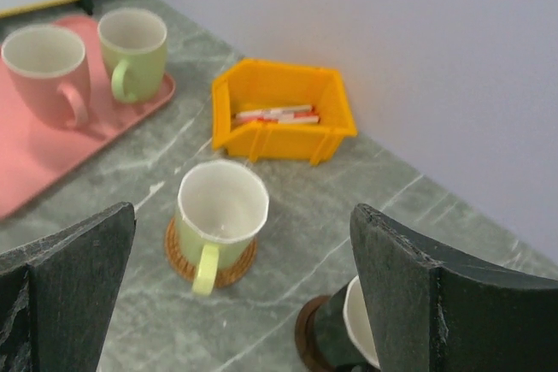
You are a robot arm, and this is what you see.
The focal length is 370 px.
Q: Figure out whether the pink tray at (14, 157) lies left or right of the hand.
A: left
Q: Determine the axial distance between the fingertips and the pale pink cup at (44, 49). I need it in inches.
A: 11.8
Q: How far does the pale green cup at (132, 29) sit to either side of the jaws, in inches? Positive means right.
A: -6.2
Q: From the wrist camera view, how far is the woven coaster at (182, 268) from the fingertips, in inches?
A: 11.1
Q: remaining gripper advance to the pink tray at (14, 157), in inches?
A: 8.0
